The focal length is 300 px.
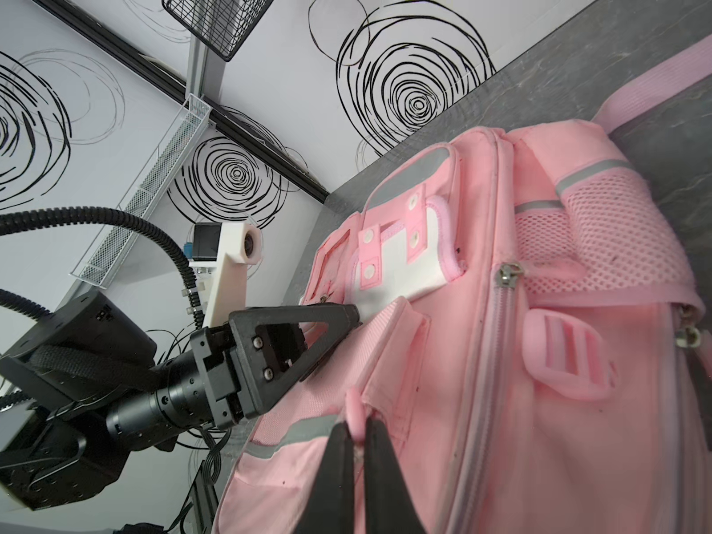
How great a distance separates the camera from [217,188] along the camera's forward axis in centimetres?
79.9

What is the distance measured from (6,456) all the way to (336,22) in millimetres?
643

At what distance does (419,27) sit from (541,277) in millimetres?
482

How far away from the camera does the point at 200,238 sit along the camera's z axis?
9.29 inches

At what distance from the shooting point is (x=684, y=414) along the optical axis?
0.105 meters

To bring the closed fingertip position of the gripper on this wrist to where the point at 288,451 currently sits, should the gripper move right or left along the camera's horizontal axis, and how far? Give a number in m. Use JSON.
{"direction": "left", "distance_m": 0.041}

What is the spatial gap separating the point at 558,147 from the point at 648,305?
0.395 feet

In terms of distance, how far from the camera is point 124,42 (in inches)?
27.63

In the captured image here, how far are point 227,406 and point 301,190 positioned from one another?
2.619ft

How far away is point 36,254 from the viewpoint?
0.598 meters

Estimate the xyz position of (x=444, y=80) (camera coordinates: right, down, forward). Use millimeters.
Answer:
(156, -308, 524)

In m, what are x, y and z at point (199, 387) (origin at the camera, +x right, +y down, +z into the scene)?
(-0.115, 0.083, 0.220)

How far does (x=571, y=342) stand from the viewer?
12.3 centimetres

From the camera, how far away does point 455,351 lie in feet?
0.456

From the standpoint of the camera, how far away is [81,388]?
0.693 ft

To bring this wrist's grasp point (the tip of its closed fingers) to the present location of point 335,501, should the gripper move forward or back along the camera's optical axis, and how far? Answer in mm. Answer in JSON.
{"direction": "back", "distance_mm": 33}

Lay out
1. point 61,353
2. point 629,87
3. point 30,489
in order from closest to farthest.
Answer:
point 61,353 → point 30,489 → point 629,87

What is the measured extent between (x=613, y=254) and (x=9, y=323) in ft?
2.937

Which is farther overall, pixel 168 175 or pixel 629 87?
pixel 168 175

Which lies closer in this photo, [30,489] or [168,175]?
[30,489]

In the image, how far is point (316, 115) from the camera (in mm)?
714

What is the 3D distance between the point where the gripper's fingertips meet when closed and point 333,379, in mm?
102

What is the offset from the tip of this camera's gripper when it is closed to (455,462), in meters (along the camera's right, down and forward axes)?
(0.037, 0.016, 0.013)

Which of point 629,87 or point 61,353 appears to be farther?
point 629,87

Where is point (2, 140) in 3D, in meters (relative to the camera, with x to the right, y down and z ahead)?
(-0.710, -0.238, 0.594)

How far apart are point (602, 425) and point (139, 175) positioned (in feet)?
2.907

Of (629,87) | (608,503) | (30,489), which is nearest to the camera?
(608,503)
